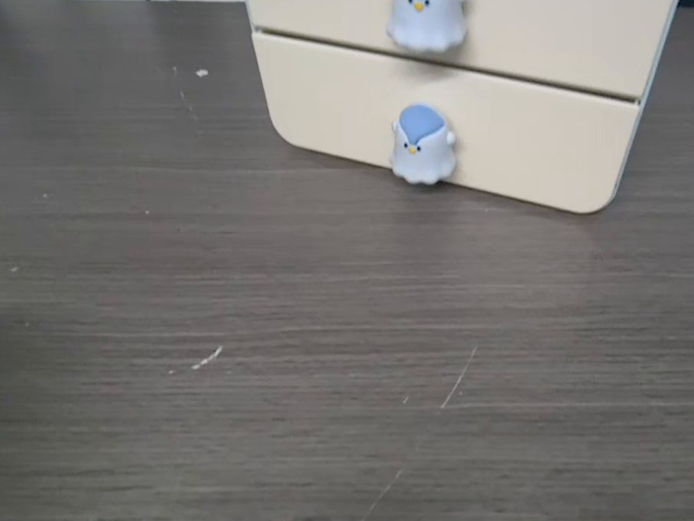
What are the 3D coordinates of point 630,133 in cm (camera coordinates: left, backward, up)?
(-11.3, -19.0, 4.8)

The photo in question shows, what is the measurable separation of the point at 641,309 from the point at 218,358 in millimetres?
162

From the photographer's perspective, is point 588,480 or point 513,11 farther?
point 513,11

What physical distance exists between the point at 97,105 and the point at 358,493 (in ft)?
0.87

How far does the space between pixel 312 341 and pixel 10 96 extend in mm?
254

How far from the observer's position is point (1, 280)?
0.23 m

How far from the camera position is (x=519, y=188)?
0.23 meters

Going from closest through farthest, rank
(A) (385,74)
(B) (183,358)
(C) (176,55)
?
(B) (183,358) < (A) (385,74) < (C) (176,55)

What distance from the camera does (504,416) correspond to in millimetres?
163

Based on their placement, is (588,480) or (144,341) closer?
(588,480)

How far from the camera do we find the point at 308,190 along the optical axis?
10.06 inches

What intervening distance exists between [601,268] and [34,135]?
0.960ft

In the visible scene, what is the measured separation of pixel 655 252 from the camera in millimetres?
206

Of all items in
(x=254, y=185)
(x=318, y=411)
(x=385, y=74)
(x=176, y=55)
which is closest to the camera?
(x=318, y=411)

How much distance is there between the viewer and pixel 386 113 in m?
0.24

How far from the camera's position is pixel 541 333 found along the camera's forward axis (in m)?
0.18

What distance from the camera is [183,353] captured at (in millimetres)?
197

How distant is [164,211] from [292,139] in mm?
68

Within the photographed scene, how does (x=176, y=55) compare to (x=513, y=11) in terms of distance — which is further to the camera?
(x=176, y=55)

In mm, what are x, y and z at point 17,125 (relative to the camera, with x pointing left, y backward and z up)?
(170, -318, 65)

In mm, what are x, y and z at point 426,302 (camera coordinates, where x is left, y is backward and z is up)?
(-32, -200, -16)

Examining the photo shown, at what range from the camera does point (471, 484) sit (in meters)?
0.15

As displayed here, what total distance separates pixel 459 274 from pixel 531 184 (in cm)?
5.5
